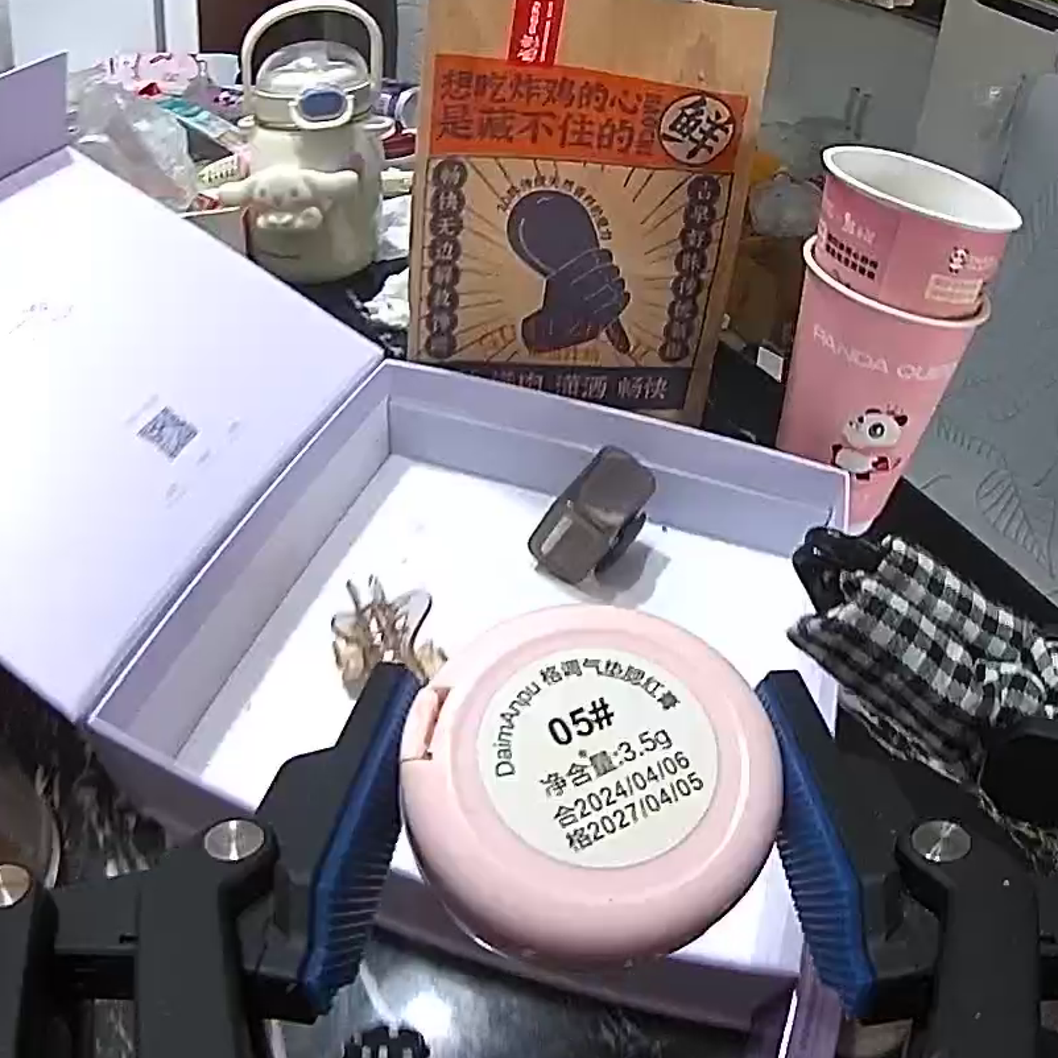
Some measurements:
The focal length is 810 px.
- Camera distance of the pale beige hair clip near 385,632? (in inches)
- 11.2 in or so.
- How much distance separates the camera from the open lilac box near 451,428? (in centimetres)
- Depth: 39.0 cm.
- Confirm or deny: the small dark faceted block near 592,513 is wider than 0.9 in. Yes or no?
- Yes.
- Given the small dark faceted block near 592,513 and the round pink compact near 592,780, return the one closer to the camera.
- It's the round pink compact.
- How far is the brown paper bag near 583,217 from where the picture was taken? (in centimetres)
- Roughly 35.5 cm.
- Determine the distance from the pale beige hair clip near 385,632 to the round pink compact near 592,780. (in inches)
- Around 8.1 in, point to point.
